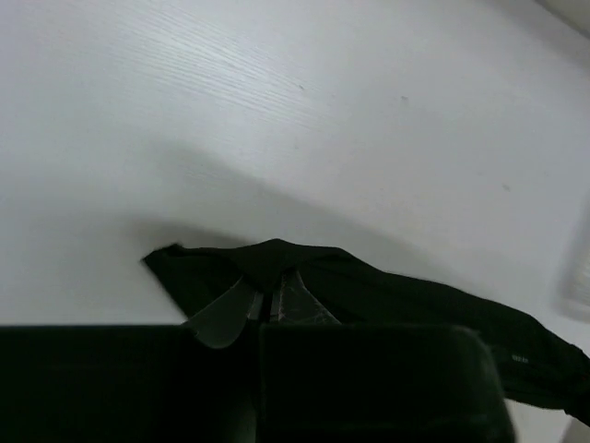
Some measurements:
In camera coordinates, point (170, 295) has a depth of 0.382 meters.
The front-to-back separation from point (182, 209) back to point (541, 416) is 0.287 meters.
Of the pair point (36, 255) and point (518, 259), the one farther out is point (518, 259).
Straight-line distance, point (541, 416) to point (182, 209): 0.741 meters.
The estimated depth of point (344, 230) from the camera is 0.438 meters.
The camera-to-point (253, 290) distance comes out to 0.105 meters.
